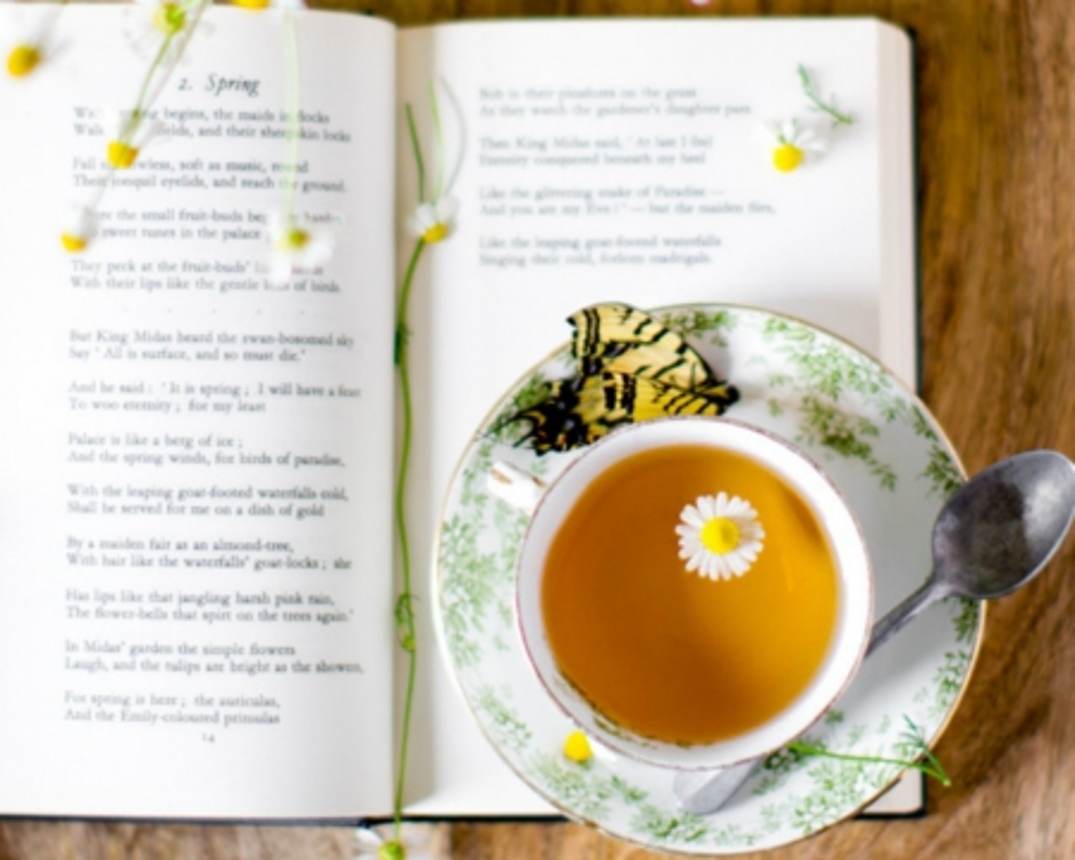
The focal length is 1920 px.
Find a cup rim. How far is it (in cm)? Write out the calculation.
Location: (825, 674)
Edges: (538, 679), (868, 564)
Span in the image = sqrt((868 - 538)**2 + (679 - 564)**2) = 349 px
True span ~ 9.1 cm
Distance from the camera = focal length * true span / span in the image = 1920 * 9.1 / 349 = 50.1 cm
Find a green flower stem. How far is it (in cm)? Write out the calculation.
Location: (402, 538)
Edges: (397, 839), (416, 242)
Span in the image = sqrt((416 - 397)**2 + (839 - 242)**2) = 597 px
True span ~ 16.6 cm
Distance from the camera = focal length * true span / span in the image = 1920 * 16.6 / 597 = 53.4 cm
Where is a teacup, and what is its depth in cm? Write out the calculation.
Location: (691, 591)
Edges: (490, 476), (849, 682)
Span in the image = sqrt((849 - 490)**2 + (682 - 476)**2) = 414 px
True span ~ 11.2 cm
Distance from the camera = focal length * true span / span in the image = 1920 * 11.2 / 414 = 51.9 cm
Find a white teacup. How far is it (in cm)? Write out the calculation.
Location: (777, 467)
Edges: (490, 481), (858, 662)
Span in the image = sqrt((858 - 490)**2 + (662 - 481)**2) = 410 px
True span ~ 10.7 cm
Distance from the camera = focal length * true span / span in the image = 1920 * 10.7 / 410 = 50.1 cm
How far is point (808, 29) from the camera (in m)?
0.54
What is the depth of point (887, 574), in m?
0.52
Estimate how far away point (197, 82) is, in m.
0.53
